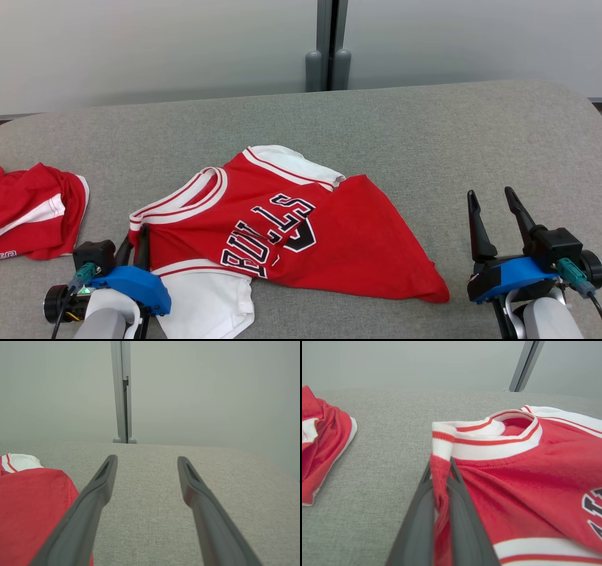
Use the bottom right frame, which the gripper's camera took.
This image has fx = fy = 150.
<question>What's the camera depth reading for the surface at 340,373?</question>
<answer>Estimated at 54.2 cm.</answer>
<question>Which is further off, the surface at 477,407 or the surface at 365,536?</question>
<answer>It would be the surface at 477,407.</answer>
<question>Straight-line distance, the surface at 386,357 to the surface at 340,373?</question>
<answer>My estimate is 20.0 cm.</answer>
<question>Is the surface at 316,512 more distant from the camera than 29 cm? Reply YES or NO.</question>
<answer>NO</answer>
